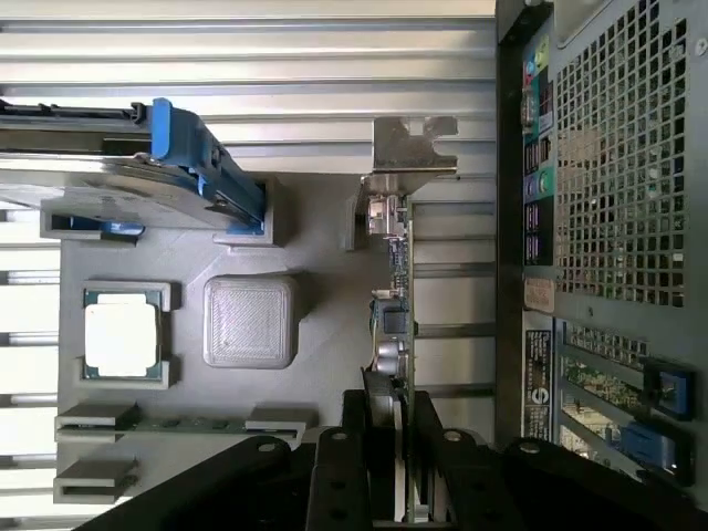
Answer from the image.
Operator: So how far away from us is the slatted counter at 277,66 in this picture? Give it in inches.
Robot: About 11.0 inches from the camera.
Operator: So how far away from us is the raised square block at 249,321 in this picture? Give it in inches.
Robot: About 5.2 inches from the camera.
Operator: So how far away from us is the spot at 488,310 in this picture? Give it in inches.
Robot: About 10.9 inches from the camera.
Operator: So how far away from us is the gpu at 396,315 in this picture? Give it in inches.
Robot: About 5.7 inches from the camera.
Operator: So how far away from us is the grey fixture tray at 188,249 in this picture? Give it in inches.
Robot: About 10.7 inches from the camera.
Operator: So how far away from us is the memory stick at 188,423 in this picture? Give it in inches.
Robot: About 10.4 inches from the camera.
